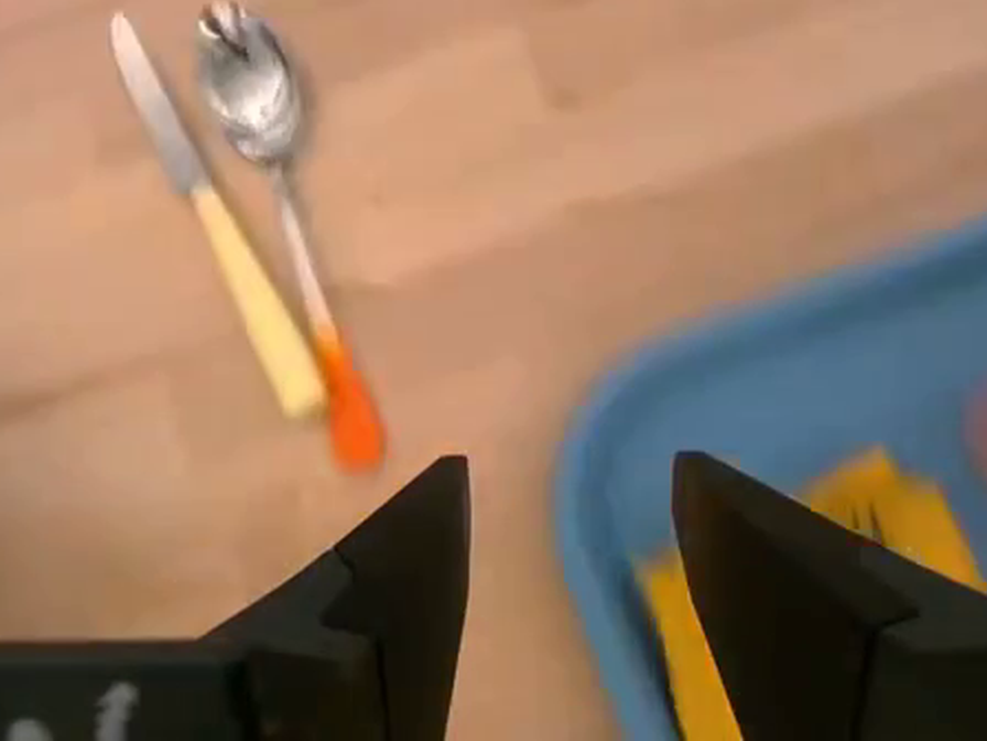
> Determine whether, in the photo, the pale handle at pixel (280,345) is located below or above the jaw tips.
Above
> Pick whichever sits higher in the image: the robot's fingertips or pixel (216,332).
Pixel (216,332)
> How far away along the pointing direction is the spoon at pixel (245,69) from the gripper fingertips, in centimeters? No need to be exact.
23
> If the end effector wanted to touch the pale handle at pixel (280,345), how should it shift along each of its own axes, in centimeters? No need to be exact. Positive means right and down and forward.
(-10, 4, 18)
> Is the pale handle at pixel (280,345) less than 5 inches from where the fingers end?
Nope
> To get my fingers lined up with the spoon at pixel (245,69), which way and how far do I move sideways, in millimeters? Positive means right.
-119
